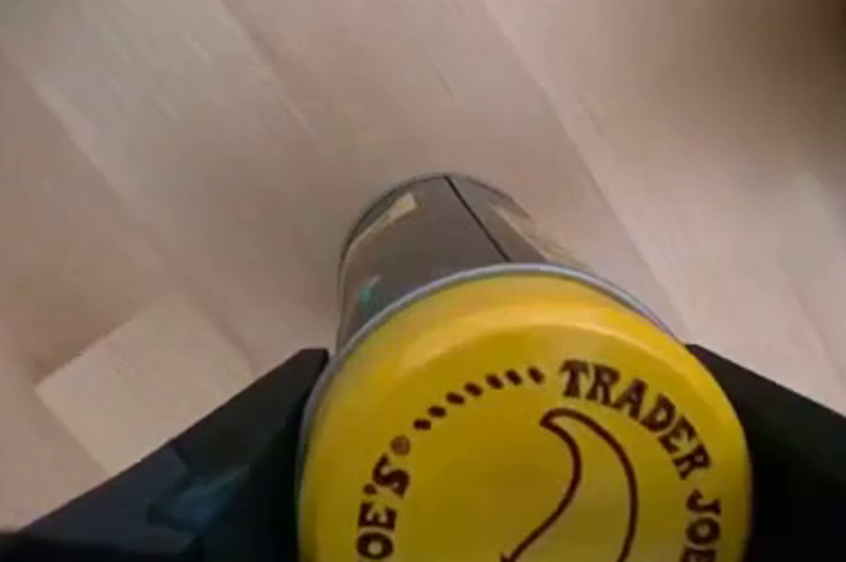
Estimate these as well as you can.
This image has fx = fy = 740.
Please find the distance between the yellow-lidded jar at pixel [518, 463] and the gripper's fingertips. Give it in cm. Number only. 3.6
